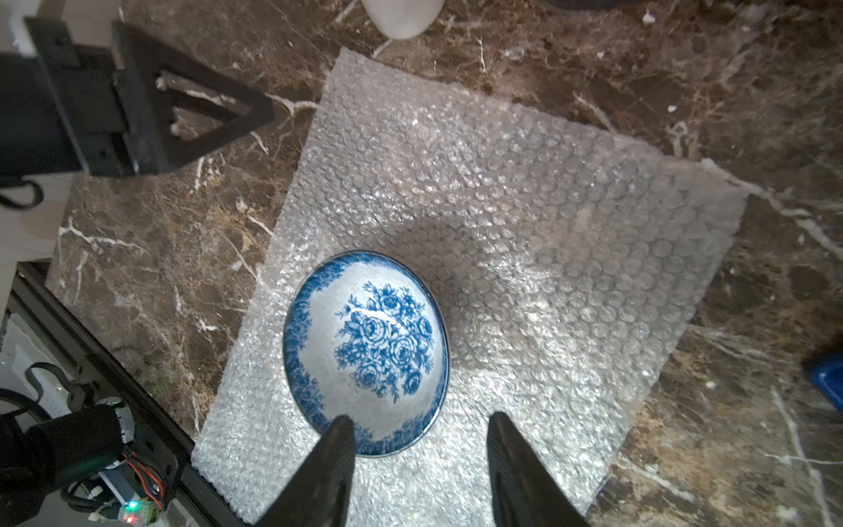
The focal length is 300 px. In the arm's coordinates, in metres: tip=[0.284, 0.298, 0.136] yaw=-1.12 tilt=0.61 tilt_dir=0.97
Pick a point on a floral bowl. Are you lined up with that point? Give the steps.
Floral bowl: at (365, 351)
Going straight down, the gripper lands at: (477, 347)
Gap right in the picture ≈ -0.081 m
Gap up in the picture ≈ -0.005 m
Picture right, in the arm's axes = (cos(yaw), sin(yaw)) = (cos(-1.12), sin(-1.12)) = (0.436, -0.900)
Picture up, in the arm's axes = (-sin(yaw), cos(yaw)) = (0.900, 0.436)
Move = gap right × picture right + gap up × picture up = -0.081 × (0.436, -0.900) + (-0.005) × (0.900, 0.436) = (-0.040, 0.071) m
Goal = tip + move = (0.284, 0.298) + (-0.040, 0.071) = (0.244, 0.369) m
Distance to move = √((-0.040)² + 0.071²) = 0.081 m
Lined up (within 0.02 m)? 0.081 ≥ 0.02, so no
